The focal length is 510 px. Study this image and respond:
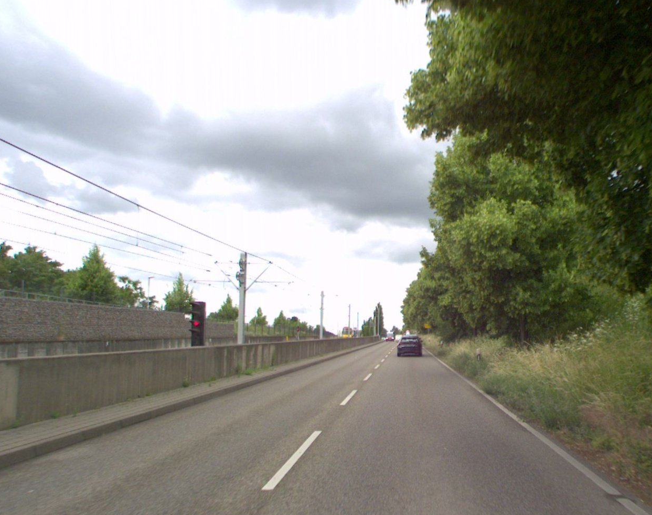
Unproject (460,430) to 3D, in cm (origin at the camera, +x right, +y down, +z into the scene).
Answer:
(213, 268, 751)

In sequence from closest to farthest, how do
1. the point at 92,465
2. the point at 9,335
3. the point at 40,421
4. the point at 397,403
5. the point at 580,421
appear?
the point at 92,465, the point at 580,421, the point at 40,421, the point at 397,403, the point at 9,335

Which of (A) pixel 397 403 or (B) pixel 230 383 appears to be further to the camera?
(B) pixel 230 383

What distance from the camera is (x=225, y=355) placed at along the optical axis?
16895mm

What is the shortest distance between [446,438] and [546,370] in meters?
4.14

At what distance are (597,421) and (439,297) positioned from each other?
85.0 ft

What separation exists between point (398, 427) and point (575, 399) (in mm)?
2988

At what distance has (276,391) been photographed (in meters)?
14.1

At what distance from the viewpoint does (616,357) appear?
8.97 metres

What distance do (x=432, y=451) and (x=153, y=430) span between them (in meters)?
4.88

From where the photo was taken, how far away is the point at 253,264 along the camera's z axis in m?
34.0

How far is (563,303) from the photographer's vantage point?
605 inches

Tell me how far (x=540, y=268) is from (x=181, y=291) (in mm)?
43338

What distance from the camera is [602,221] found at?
536 centimetres

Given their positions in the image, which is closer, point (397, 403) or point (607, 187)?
point (607, 187)

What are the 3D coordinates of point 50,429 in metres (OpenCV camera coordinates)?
(-4.05, 2.59, 8.04)

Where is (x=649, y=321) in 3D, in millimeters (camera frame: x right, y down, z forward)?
(4497, 846, 6424)

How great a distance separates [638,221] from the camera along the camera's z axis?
5015mm

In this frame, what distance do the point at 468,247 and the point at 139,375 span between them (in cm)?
1014

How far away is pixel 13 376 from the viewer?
8.14 meters

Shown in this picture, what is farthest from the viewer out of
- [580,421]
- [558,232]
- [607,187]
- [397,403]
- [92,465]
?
[558,232]

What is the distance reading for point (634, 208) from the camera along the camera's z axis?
184 inches

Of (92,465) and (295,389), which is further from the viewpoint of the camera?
(295,389)
